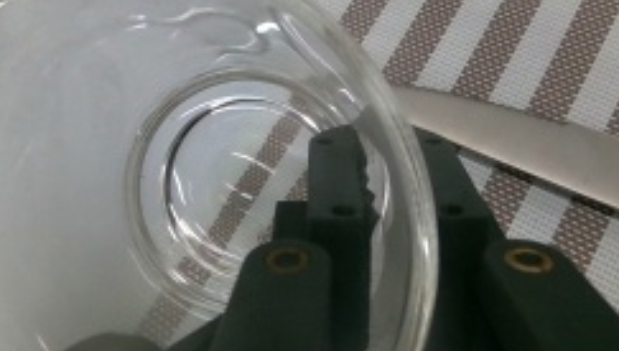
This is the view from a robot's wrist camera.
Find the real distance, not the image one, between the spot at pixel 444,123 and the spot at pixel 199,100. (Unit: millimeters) 75 mm
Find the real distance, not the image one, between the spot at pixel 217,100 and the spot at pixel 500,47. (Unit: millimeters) 91 mm
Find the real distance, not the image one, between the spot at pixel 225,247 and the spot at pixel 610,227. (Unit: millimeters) 109 mm
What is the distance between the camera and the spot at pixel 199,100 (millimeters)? 171 mm
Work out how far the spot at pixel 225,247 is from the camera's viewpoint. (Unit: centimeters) 16.6 cm
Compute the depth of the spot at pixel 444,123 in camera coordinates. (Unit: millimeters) 168 mm
